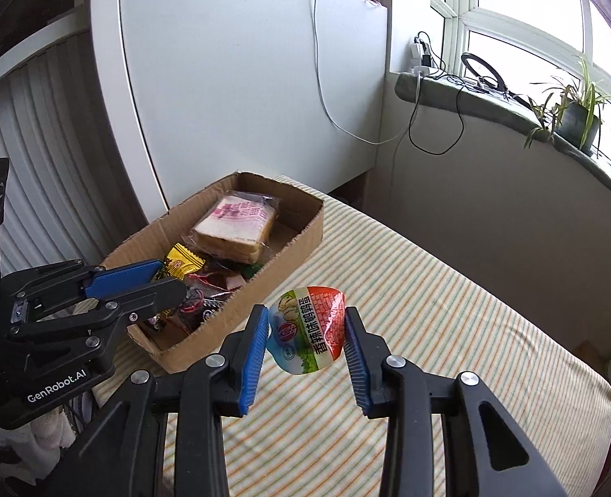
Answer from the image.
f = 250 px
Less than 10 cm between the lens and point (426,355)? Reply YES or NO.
NO
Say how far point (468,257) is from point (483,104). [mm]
Roughly 426 mm
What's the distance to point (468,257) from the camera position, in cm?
Roughly 63.1 cm
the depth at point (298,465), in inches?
Roughly 6.1 in
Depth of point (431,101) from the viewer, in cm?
Roughly 50.5 cm
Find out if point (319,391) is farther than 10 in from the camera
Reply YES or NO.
NO
